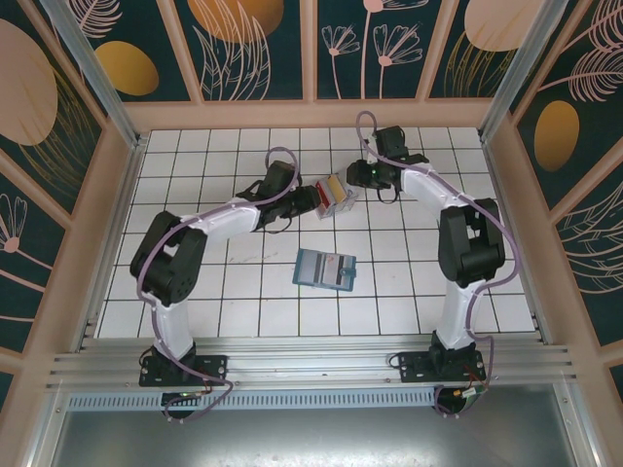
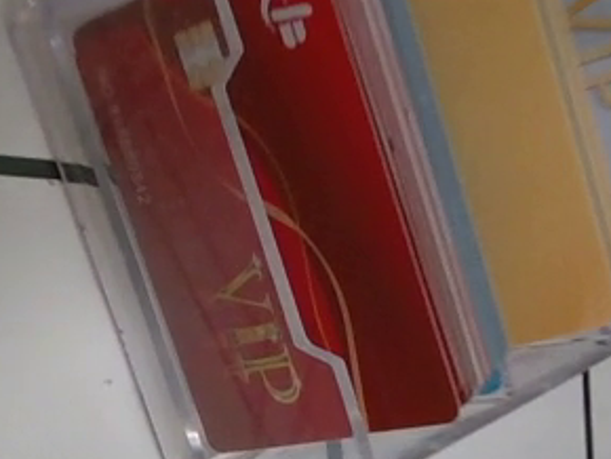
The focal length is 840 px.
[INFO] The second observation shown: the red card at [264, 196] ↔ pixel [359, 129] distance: 2.0 cm
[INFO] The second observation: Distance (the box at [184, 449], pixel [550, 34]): 11.1 cm
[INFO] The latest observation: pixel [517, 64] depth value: 16.0 cm
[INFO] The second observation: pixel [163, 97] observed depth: 15.1 cm
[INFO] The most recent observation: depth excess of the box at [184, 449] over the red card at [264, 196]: 2.8 cm
